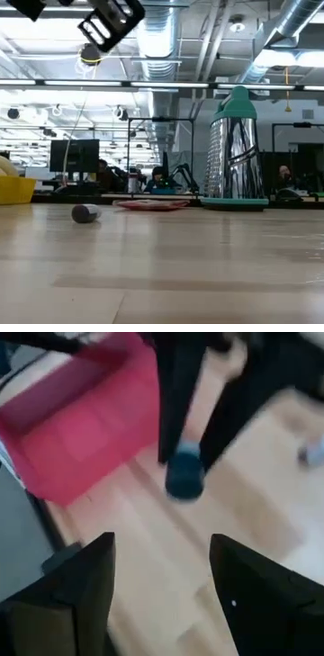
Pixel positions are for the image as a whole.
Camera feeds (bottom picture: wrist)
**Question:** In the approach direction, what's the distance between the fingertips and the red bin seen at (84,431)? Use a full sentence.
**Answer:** The approach-axis offset between the TCP and the red bin seen at (84,431) is 37.2 centimetres.

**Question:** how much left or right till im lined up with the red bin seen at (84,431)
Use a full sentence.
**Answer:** Lining my fingers up with the red bin seen at (84,431) takes a sideways move of 9.5 centimetres left.

